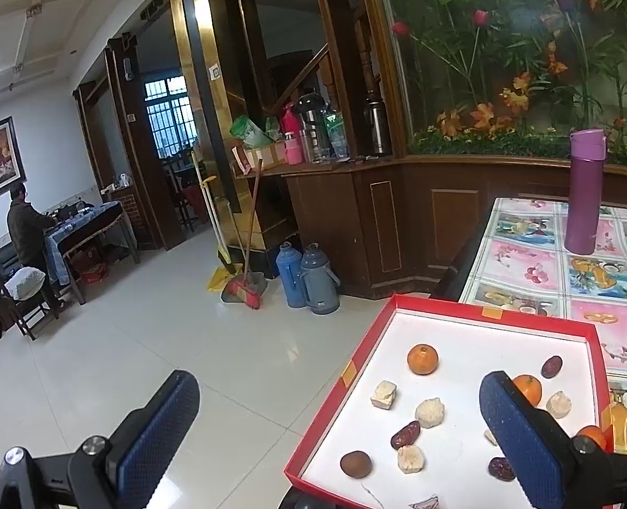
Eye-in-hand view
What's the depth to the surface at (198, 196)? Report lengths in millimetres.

Approx. 3842 mm

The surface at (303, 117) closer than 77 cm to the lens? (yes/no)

No

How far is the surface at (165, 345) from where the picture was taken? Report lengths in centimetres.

Approx. 188.3 cm

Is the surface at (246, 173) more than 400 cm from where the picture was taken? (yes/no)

No

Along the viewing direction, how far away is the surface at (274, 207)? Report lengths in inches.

Approx. 89.0 in

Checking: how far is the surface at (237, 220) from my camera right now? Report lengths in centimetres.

Approx. 229.1 cm

